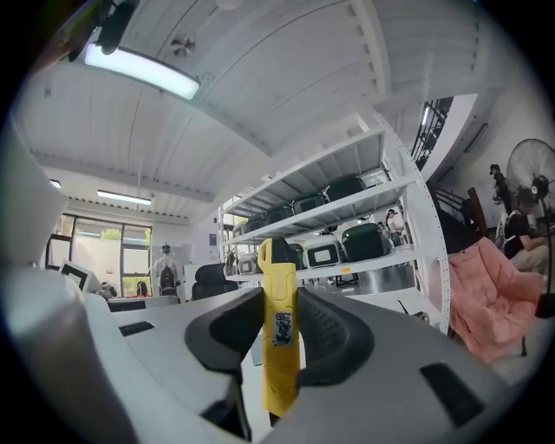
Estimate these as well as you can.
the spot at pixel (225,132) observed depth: 151.3 centimeters
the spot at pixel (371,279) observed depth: 290.9 centimeters
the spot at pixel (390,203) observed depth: 109.5 centimeters
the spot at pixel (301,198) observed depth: 119.2 centimeters
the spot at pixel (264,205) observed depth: 182.8 centimeters
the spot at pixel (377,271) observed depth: 336.0 centimeters
